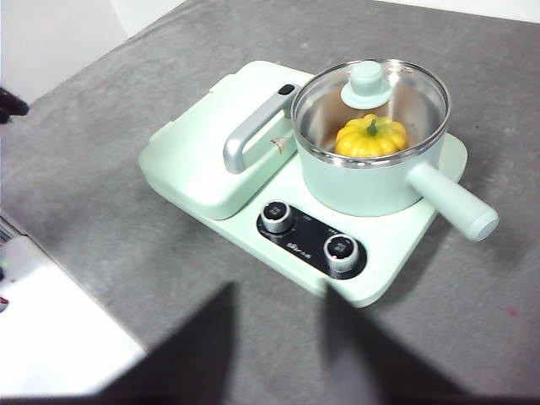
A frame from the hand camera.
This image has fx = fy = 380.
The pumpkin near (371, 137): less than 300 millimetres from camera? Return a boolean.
false
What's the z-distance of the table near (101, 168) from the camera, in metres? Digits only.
0.631
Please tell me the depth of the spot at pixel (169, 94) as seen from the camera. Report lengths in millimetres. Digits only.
729
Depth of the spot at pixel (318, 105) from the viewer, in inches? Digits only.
16.9
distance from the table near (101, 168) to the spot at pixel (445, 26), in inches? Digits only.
25.8
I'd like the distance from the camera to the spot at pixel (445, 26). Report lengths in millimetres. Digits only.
698
